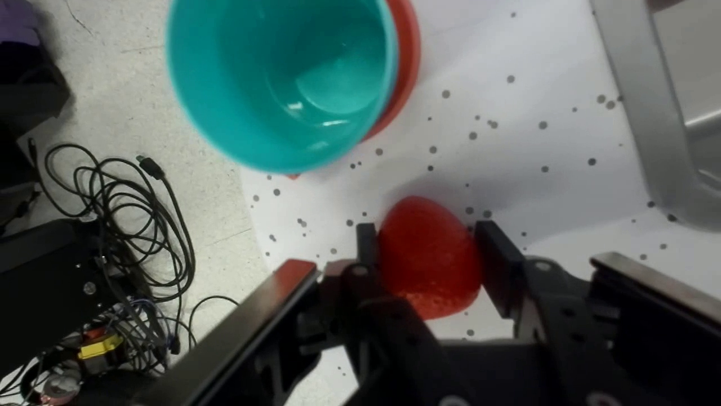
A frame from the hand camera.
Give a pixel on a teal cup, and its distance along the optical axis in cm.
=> (x=282, y=85), 14 cm
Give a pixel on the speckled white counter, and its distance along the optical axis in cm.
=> (x=540, y=147), 16 cm
